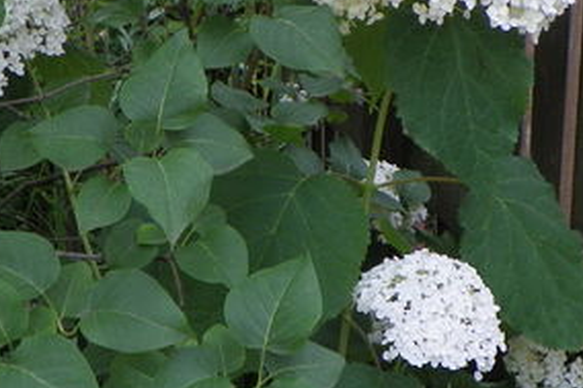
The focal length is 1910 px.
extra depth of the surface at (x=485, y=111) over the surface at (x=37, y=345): 18.1cm
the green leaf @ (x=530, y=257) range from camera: 120.9cm
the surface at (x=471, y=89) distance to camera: 114.8cm
